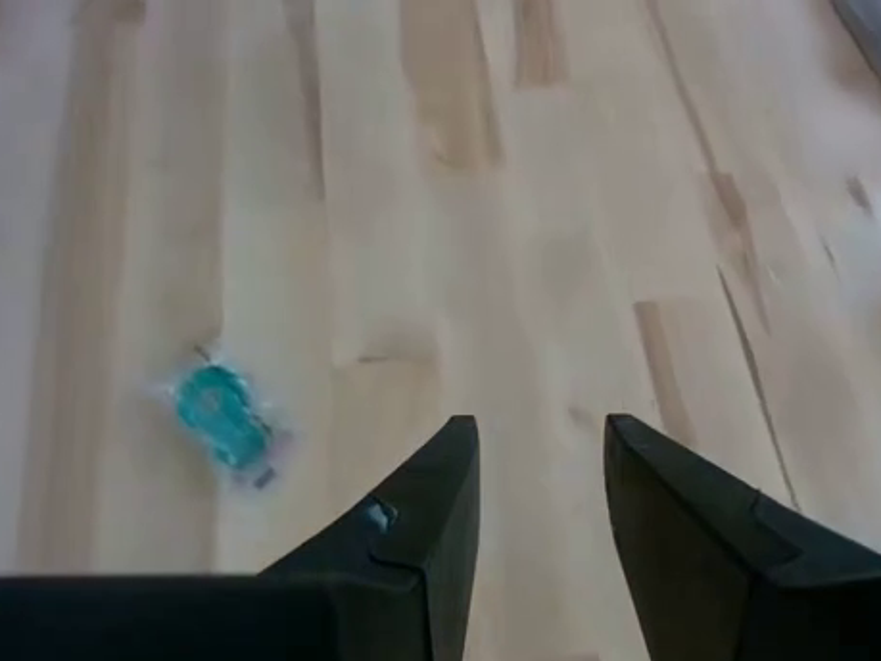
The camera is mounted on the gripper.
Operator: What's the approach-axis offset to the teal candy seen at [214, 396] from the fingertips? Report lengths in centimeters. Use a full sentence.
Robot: In the gripper's forward direction, the gap from the tips to the teal candy seen at [214, 396] measures 12.1 cm.
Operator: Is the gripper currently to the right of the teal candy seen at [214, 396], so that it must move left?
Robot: yes
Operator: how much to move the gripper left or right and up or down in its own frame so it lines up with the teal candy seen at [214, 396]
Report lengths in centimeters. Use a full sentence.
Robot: Move the gripper 12.0 cm to the left and 4.8 cm down.
